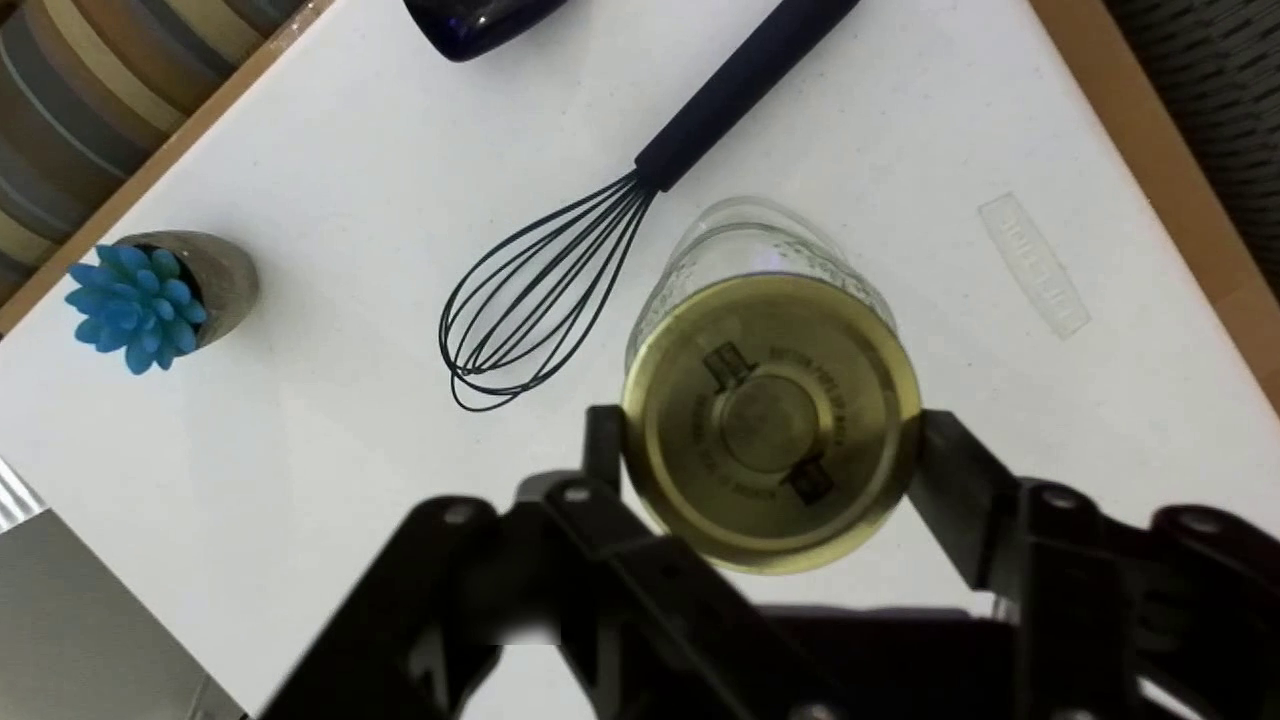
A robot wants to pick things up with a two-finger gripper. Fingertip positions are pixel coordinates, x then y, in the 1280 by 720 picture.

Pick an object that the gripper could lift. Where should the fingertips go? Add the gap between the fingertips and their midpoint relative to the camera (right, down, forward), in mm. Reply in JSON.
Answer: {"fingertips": [[129, 212], [202, 377]], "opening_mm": 85, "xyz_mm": [-234, -33, 363]}

